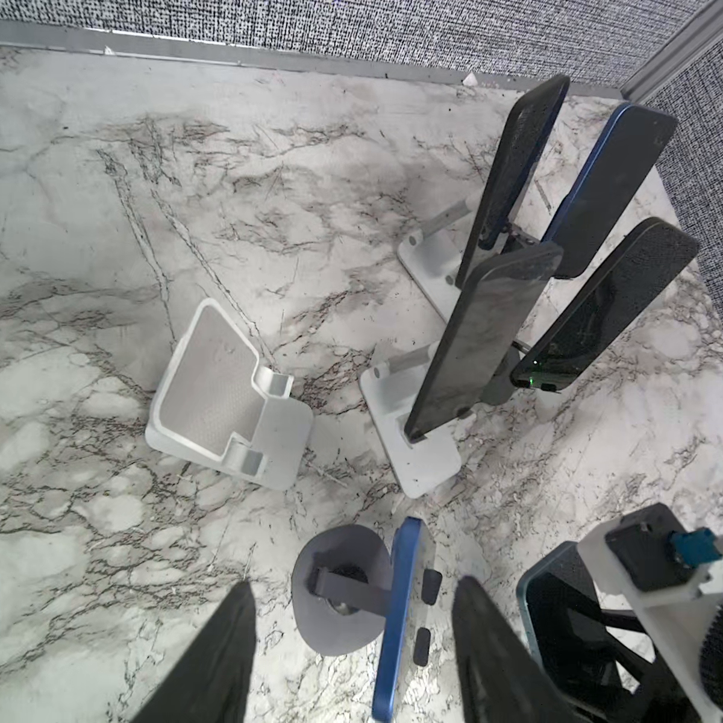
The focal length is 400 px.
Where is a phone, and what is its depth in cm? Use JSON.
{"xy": [507, 282], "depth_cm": 21.7}
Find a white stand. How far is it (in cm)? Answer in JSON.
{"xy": [225, 420], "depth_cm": 22.8}
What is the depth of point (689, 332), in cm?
57.4
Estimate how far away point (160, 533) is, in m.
0.272
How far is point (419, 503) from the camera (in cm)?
35.1
